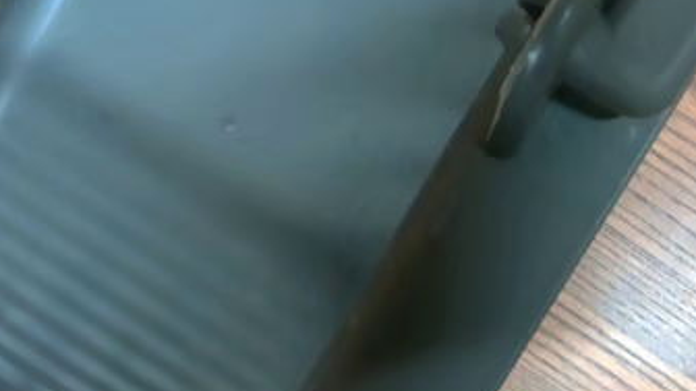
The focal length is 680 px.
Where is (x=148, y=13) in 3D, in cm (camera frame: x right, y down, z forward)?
(-9.4, -8.7, 35.2)

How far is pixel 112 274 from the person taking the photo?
0.35 m

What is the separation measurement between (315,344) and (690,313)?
0.601 feet

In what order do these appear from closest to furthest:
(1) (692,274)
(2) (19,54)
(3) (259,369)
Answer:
(1) (692,274)
(3) (259,369)
(2) (19,54)

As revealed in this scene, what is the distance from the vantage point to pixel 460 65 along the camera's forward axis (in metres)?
0.32

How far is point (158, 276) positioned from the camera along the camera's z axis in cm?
34.9

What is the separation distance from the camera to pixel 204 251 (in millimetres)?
344

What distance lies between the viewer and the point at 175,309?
34.7cm

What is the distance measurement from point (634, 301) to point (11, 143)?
1.046ft

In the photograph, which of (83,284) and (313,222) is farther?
(83,284)

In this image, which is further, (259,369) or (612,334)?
(259,369)

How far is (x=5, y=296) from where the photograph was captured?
0.37m

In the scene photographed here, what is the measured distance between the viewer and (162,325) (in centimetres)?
34.9

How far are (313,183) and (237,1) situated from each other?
94 millimetres

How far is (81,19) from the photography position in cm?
36.0

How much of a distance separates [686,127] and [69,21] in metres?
0.30

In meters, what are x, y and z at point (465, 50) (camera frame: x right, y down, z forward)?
(0.055, -0.067, 0.316)

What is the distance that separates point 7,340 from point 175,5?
190 millimetres

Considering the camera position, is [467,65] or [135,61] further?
[135,61]

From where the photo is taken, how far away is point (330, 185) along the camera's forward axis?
329mm

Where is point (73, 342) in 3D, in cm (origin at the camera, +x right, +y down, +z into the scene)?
(-13.6, 7.5, 36.0)

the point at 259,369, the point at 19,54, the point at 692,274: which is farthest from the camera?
the point at 19,54

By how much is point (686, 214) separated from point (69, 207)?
30.4 centimetres
